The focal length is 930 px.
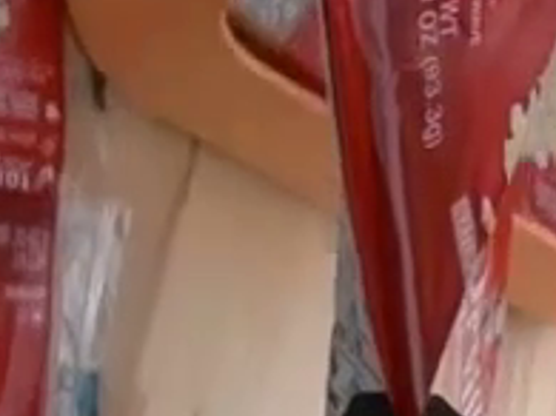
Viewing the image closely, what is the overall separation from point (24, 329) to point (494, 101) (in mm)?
181

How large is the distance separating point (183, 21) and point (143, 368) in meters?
0.108

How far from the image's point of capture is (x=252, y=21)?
293 mm

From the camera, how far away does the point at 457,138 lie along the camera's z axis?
101 millimetres

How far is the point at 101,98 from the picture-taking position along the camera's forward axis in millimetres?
293

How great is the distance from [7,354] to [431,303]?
6.96 inches

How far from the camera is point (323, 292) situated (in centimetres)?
31.2

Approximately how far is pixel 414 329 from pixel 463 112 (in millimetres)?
24

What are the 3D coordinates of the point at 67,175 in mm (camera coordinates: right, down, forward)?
(-61, -9, 272)

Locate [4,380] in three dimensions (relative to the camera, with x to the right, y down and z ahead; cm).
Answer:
(-7.3, 4.6, 24.7)

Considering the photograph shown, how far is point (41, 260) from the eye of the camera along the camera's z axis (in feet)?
0.854

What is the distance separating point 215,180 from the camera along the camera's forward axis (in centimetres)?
30.4

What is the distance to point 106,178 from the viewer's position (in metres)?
0.287

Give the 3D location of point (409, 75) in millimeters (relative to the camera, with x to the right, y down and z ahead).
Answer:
(14, -14, 99)

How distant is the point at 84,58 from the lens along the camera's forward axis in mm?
290

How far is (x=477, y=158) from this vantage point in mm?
102

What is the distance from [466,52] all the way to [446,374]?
35mm

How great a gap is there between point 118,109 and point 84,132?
0.61 inches
